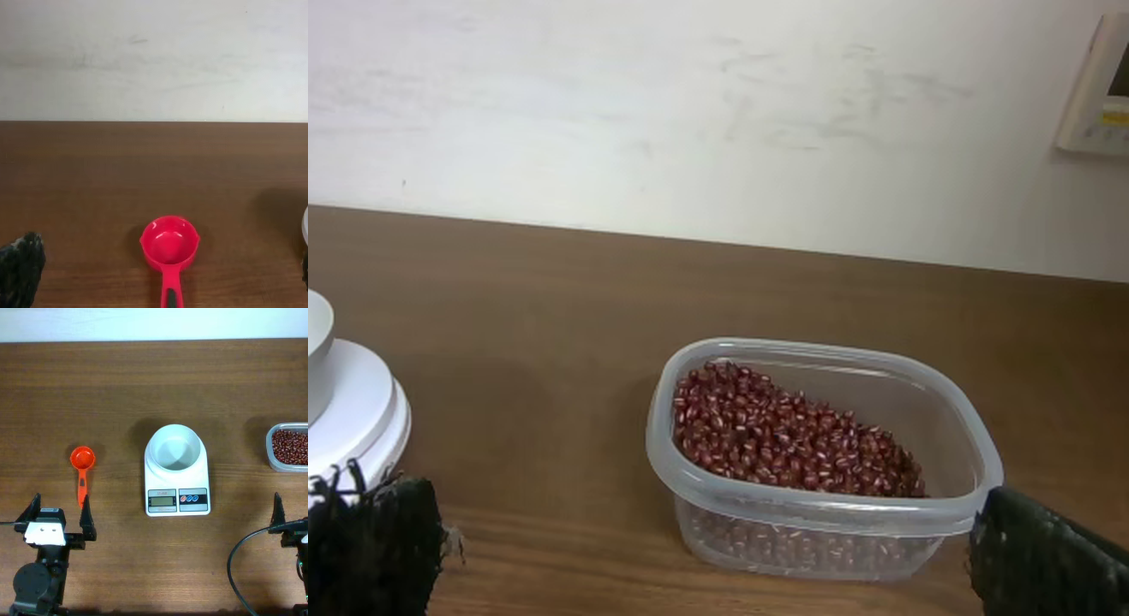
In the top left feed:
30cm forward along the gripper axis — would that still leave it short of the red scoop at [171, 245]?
No

